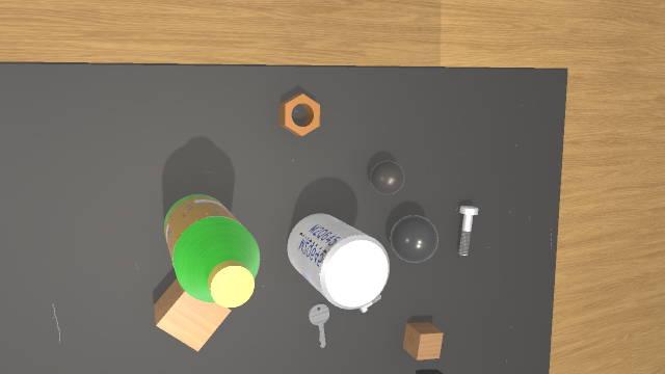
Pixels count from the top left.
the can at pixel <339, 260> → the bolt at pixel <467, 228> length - 9.5 inches
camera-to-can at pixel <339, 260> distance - 17.4 inches
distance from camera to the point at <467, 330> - 26.1 inches
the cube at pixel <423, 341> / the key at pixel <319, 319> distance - 5.4 inches
